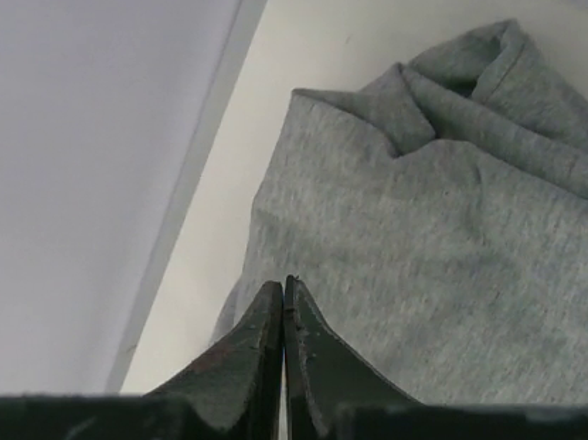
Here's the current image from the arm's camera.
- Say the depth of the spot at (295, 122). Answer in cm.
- About 22.5 cm.
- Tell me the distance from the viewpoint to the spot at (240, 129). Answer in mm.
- Estimated at 285 mm.
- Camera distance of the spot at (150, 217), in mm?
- 320 mm.
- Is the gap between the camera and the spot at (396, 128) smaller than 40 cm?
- yep
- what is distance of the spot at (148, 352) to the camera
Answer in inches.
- 13.9 in from the camera.
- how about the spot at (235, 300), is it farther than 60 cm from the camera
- nope
